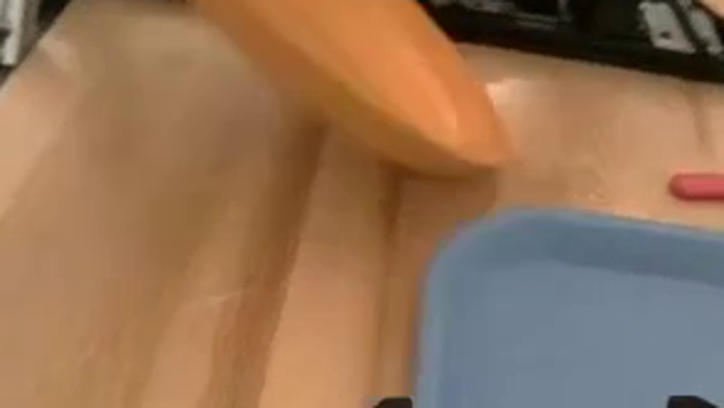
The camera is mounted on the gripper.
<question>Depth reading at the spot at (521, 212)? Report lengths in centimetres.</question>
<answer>Seen from the camera, the spot at (521, 212) lies at a depth of 37.9 centimetres.</answer>
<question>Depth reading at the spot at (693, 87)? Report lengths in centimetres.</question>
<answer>Seen from the camera, the spot at (693, 87) lies at a depth of 53.1 centimetres.</answer>
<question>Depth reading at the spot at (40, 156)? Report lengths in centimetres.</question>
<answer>Seen from the camera, the spot at (40, 156) lies at a depth of 41.9 centimetres.</answer>
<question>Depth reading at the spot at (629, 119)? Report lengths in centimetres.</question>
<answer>Seen from the camera, the spot at (629, 119) lies at a depth of 49.4 centimetres.</answer>
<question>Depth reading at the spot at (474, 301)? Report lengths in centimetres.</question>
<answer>Seen from the camera, the spot at (474, 301) lies at a depth of 36.0 centimetres.</answer>
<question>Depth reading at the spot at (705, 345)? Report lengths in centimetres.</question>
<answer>Seen from the camera, the spot at (705, 345) lies at a depth of 34.9 centimetres.</answer>
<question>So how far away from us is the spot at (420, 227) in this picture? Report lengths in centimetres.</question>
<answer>The z-distance from the camera to the spot at (420, 227) is 39.8 centimetres.</answer>
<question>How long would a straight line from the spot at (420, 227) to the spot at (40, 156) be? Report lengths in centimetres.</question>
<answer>The spot at (40, 156) lies at a distance from the spot at (420, 227) of about 19.1 centimetres.</answer>
